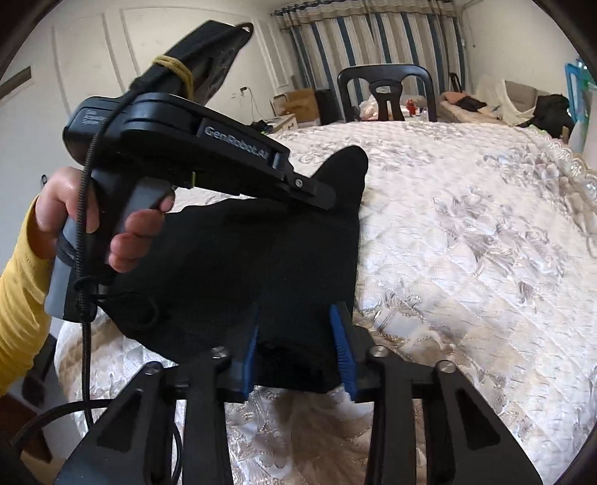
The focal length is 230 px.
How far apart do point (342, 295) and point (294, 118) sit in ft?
9.837

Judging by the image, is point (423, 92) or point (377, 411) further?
point (423, 92)

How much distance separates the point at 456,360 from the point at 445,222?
133 millimetres

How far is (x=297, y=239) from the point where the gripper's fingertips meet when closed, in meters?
0.075

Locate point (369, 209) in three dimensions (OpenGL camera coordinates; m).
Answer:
(0.076, 0.044, -0.228)

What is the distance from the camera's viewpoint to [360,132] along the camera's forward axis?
436mm

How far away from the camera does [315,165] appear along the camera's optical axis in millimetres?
349

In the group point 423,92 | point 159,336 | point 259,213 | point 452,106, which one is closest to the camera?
point 159,336

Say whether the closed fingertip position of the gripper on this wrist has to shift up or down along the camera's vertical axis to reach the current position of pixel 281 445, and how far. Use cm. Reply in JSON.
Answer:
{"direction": "down", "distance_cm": 7.1}

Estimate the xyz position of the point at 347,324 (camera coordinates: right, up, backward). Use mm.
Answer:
(23, -34, -100)

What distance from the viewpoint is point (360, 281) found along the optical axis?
0.547 feet

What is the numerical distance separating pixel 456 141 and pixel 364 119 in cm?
128.7

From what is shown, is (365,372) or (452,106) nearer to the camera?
(365,372)

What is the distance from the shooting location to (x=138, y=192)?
0.324 ft

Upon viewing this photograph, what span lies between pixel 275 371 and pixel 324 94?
12.169 ft

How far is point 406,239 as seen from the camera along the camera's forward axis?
7.27 inches

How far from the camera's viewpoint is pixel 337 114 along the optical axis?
3230 mm

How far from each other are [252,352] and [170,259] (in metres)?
0.192

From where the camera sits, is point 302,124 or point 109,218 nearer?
point 109,218

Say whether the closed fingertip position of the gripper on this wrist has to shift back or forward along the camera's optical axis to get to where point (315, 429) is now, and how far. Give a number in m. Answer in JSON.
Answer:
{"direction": "back", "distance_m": 0.031}

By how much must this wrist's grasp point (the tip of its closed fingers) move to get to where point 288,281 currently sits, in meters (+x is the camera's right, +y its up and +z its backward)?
(-0.007, 0.015, -0.033)

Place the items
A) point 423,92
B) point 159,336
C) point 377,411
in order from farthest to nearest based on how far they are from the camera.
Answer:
point 423,92, point 159,336, point 377,411

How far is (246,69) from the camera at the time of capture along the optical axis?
2034 millimetres

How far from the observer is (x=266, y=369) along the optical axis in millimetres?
126

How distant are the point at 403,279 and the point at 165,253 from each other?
247mm

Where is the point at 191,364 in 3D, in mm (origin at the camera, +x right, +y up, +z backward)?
(-40, -43, -74)

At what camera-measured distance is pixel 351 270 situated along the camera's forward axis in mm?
165
